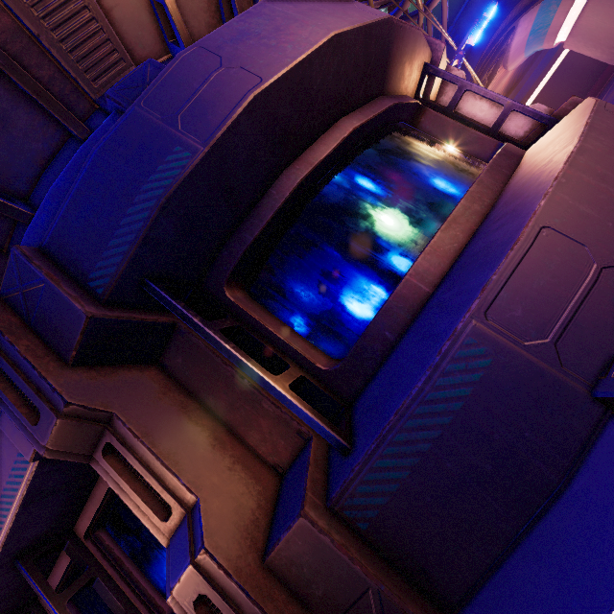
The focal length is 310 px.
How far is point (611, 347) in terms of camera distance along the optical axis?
51.1 inches

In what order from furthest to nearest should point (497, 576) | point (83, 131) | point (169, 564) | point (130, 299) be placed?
point (83, 131)
point (130, 299)
point (169, 564)
point (497, 576)

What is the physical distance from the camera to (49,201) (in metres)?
2.16

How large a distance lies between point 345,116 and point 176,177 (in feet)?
5.21

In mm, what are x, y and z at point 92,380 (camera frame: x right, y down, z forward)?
(-1263, 432, 1808)

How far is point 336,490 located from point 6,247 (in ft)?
10.2

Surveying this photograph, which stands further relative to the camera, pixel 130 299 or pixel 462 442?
pixel 130 299

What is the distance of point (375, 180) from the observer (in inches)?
99.8

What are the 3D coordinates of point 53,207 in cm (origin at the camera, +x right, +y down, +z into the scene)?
(-177, -69, 214)

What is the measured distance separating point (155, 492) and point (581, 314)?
90.3 inches

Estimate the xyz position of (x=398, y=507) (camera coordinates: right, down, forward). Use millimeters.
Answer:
(408, 891, 1368)

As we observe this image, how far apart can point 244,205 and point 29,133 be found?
1.69 metres

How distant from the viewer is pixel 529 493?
1.24 meters

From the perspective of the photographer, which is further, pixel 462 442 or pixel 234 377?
pixel 234 377

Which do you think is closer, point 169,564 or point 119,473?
point 169,564

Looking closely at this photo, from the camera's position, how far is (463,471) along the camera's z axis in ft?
4.29

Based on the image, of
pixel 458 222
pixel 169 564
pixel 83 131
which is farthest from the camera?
pixel 83 131

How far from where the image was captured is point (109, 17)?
7.54 ft

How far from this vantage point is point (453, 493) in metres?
1.31

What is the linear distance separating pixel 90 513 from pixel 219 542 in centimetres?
234

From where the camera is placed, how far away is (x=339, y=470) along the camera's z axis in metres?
1.56

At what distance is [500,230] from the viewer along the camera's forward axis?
1.72 meters

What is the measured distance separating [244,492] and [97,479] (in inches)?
76.8
